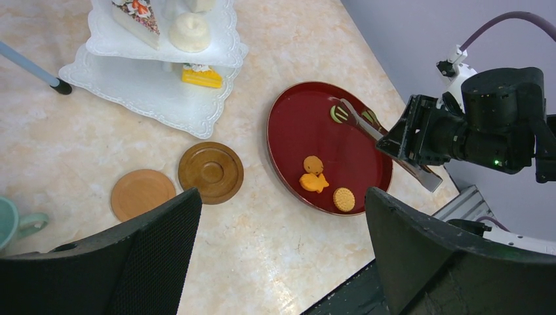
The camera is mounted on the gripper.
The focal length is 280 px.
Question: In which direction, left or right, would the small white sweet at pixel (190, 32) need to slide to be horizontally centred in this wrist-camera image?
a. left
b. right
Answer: b.

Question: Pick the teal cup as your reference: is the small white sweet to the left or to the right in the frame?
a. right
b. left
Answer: a.

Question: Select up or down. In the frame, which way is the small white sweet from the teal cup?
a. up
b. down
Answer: a.

